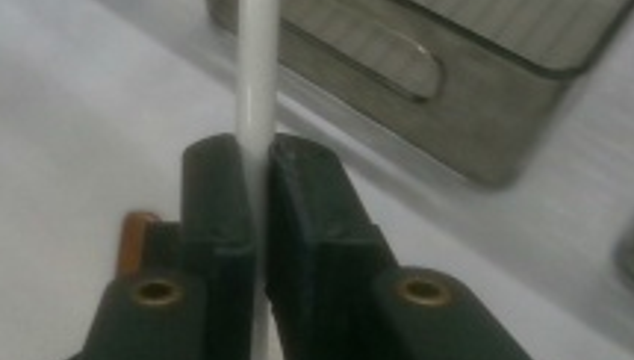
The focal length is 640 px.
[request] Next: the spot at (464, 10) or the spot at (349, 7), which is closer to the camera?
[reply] the spot at (349, 7)
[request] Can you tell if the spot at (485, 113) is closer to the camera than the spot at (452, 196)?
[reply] yes
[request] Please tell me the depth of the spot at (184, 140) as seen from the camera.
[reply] 264 millimeters
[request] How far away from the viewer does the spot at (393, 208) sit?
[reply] 252 millimeters
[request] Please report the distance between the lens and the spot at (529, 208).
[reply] 253 millimeters
